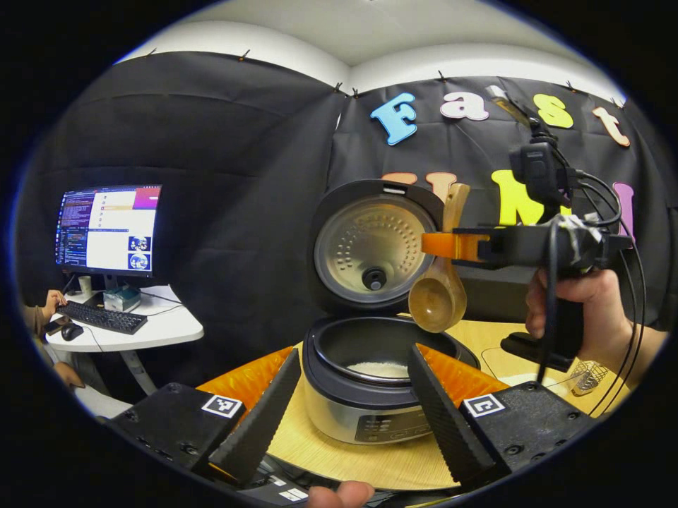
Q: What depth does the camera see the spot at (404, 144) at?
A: Roughly 853mm from the viewpoint.
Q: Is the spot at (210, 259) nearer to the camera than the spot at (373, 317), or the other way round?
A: It looks like the spot at (373, 317) is nearer.
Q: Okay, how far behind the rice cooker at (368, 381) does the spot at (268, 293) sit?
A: The spot at (268, 293) is 751mm farther back.
